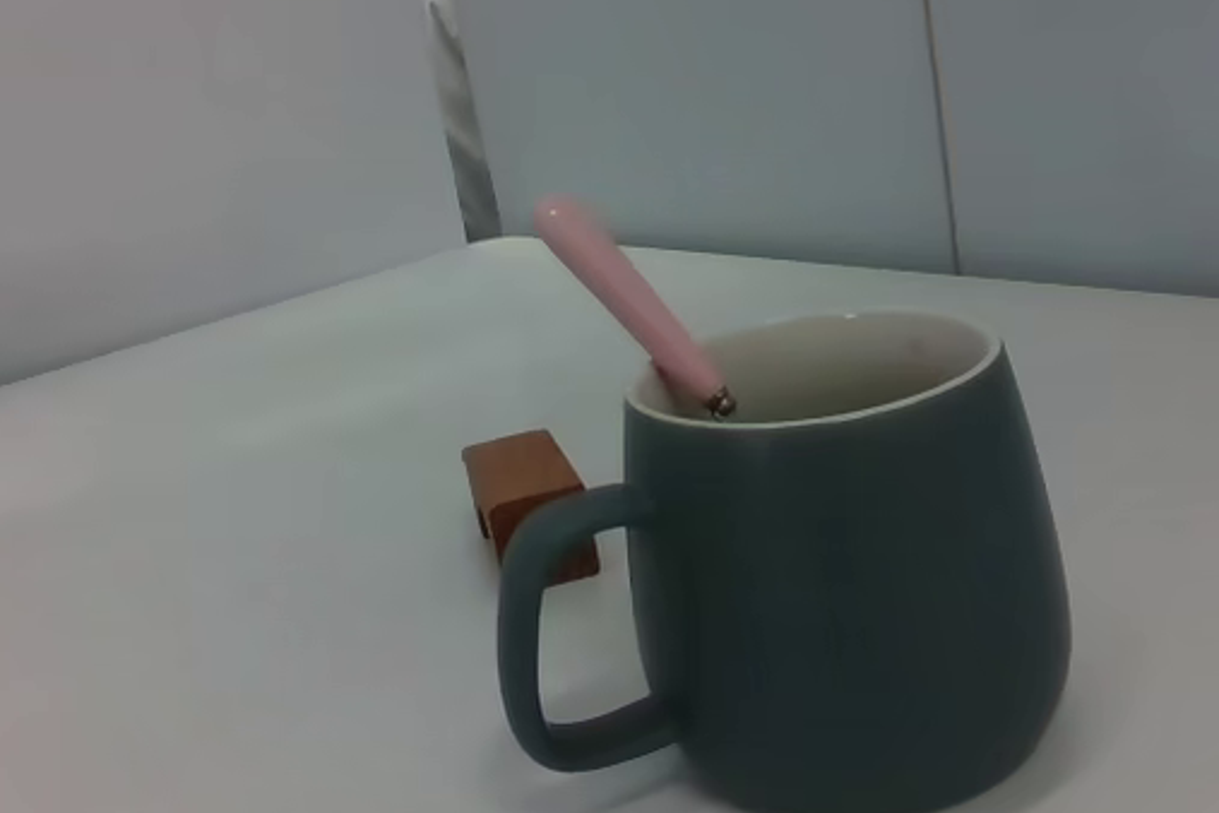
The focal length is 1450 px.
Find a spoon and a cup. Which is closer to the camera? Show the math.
Spoon: pixel (628, 304), depth ≈ 32.0 cm
Cup: pixel (849, 588), depth ≈ 27.5 cm
Comparison: 27.5 < 32.0
Closer: cup
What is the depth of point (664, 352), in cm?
31.8
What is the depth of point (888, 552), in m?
0.274
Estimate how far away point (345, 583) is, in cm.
46.4
